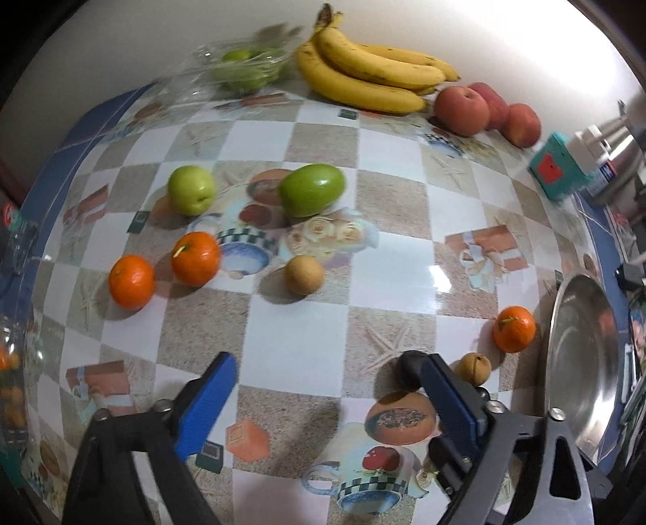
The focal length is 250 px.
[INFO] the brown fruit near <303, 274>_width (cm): 2.6
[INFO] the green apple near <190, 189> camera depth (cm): 15.0
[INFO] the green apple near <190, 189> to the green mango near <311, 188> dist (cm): 8.9
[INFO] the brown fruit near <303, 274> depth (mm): 148
